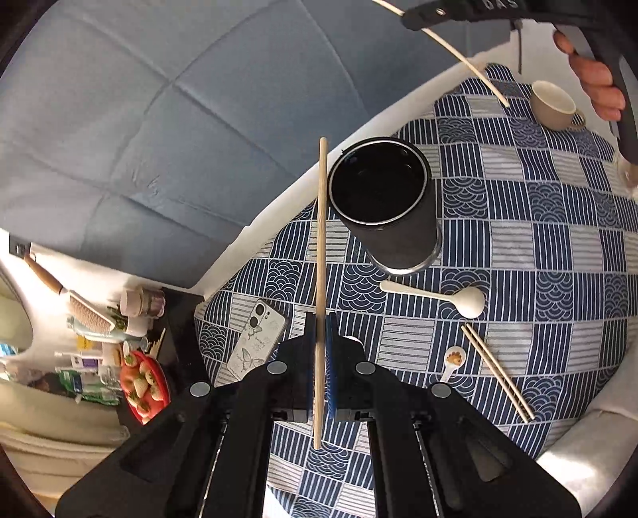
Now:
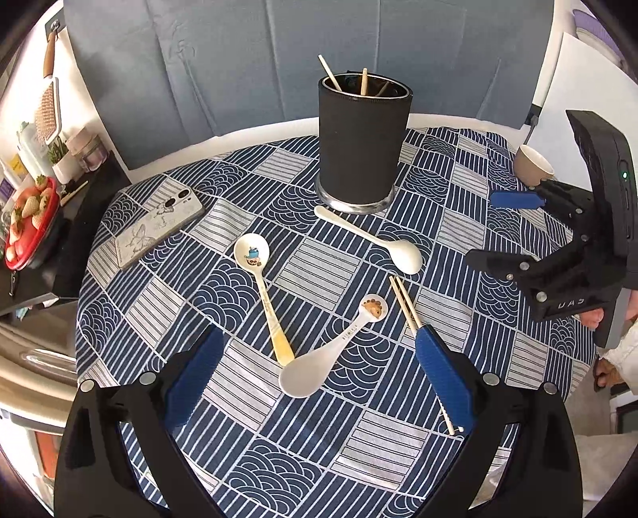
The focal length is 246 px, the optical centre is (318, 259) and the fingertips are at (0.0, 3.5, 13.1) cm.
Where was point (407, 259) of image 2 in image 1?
[472, 307]
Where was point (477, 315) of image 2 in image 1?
[537, 325]
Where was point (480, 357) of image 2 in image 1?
[542, 361]
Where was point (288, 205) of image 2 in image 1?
[354, 288]
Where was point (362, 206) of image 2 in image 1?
[418, 265]
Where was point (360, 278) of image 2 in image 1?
[439, 336]
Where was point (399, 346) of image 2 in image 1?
[479, 377]
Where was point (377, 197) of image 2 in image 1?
[428, 253]
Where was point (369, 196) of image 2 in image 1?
[419, 257]
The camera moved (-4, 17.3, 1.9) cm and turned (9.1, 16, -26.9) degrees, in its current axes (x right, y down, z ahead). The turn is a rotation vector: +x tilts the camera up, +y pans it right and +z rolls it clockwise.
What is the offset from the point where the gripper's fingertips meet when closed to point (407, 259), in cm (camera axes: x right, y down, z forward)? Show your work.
Match in image 1: (472, 307)
Lens distortion: too large to triangulate
Estimated depth ~ 27.2 cm
Right of the camera ~ 10.4 cm
Down from the camera ~ 0.1 cm
Offset = (right, down, depth) - fingertips = (10.4, 0.1, 27.2) - (0.0, 3.5, 13.1) = (10.4, -3.4, 14.1) cm
If I closed now, would that point be between the fingertips? no
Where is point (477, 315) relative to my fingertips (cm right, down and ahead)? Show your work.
Match in image 1: (537, 325)
Lens distortion: too large to triangulate
Estimated depth ~ 24.3 cm
Right of the camera ~ 19.1 cm
Down from the camera ~ 6.7 cm
Offset = (right, down, depth) - fingertips = (19.1, 6.7, 24.3) - (0.0, 3.5, 13.1) = (19.1, 3.2, 11.2) cm
If I closed now, would that point be between the fingertips? no
